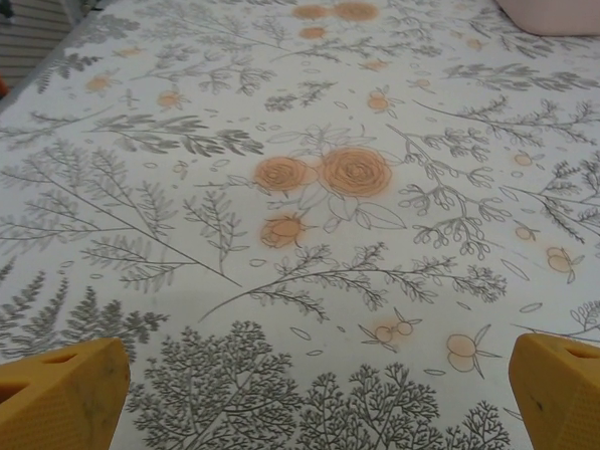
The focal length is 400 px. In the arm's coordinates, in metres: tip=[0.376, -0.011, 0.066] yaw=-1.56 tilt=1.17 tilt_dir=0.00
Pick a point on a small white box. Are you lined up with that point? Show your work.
Small white box: pixel (561, 2)
Where the gripper would land, going straight down: (316, 422)
Offset right in the picture ≈ 0.188 m
Offset up in the picture ≈ 0.276 m
Picture right, in the arm's axes = (cos(yaw), sin(yaw)) = (cos(-1.56), sin(-1.56)) = (0.011, -1.000)
Picture up, in the arm's axes = (-sin(yaw), cos(yaw)) = (1.000, 0.011)
Move = offset right × picture right + offset up × picture up = 0.188 × (0.011, -1.000) + 0.276 × (1.000, 0.011) = (0.278, -0.185) m
Target = tip + move = (0.376, -0.011) + (0.278, -0.185) = (0.654, -0.196) m
Distance to move = √(0.278² + (-0.185)²) = 0.334 m
Lined up (within 0.02 m)? 0.334 ≥ 0.02, so no
